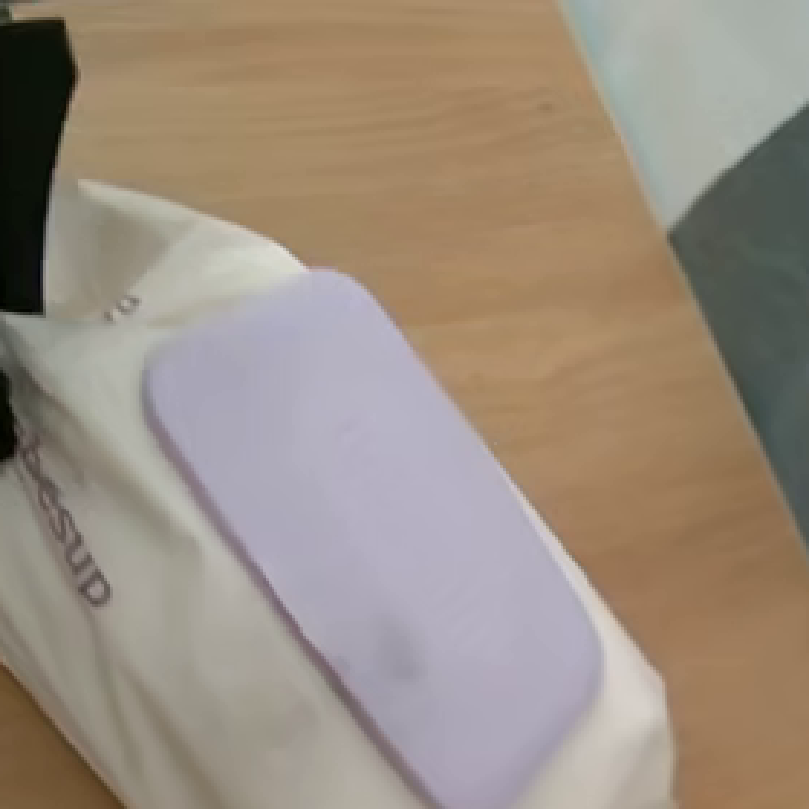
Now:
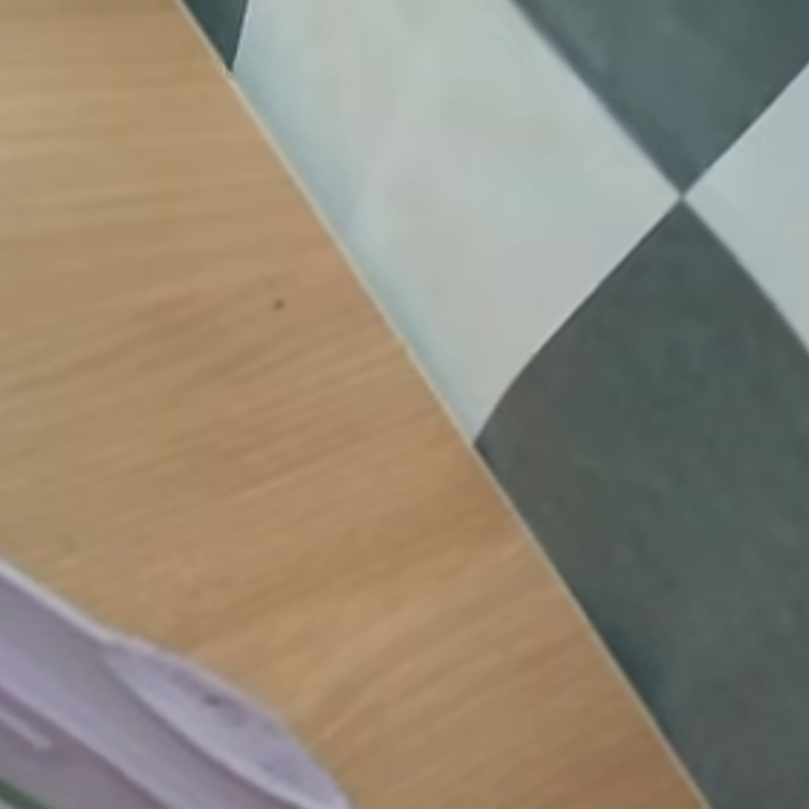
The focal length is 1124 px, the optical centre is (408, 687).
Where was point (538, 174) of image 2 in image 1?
[757, 35]
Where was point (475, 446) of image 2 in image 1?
[667, 236]
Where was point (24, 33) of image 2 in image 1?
out of view
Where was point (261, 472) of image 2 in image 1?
[524, 218]
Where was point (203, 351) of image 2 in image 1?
[494, 128]
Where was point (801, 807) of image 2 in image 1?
out of view
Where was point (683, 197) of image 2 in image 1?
out of view
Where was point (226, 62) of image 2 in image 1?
out of view
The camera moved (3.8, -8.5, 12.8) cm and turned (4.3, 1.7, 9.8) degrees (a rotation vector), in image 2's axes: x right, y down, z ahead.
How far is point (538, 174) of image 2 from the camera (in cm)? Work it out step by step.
Same point in image 1: (757, 35)
Lens distortion: too large to triangulate
Depth by eye ≈ 26.1 cm
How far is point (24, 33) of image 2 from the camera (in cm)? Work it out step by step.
Same point in image 1: out of view, so can't triangulate
Depth by eye ≈ 30.5 cm
